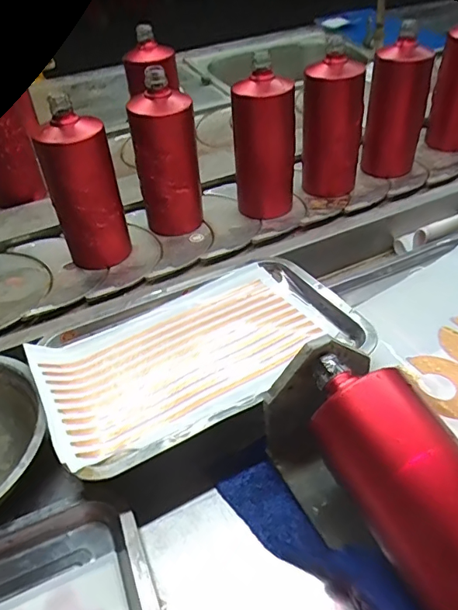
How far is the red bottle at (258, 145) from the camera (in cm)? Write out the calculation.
Edges: (263, 50), (263, 220)
Physical span: about 23.7 cm
Span in pixels = 220 - 50 = 170 px
Focal length: about 490 px
Depth = focal length * physical span / span in pixels = 490 * 23.7 / 170 = 68.3 cm
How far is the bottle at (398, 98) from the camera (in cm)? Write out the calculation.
Edges: (409, 19), (388, 178)
Physical span: about 25.0 cm
Span in pixels = sqrt((409 - 388)^2 + (178 - 19)^2) = 160 px
Depth = focal length * physical span / span in pixels = 490 * 25.0 / 160 = 76.6 cm
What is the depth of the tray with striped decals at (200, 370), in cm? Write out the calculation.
Edges: (52, 442), (365, 319)
Physical span: about 33.5 cm
Span in pixels = sqrt((365 - 52)^2 + (442 - 319)^2) = 336 px
Depth = focal length * physical span / span in pixels = 490 * 33.5 / 336 = 48.9 cm
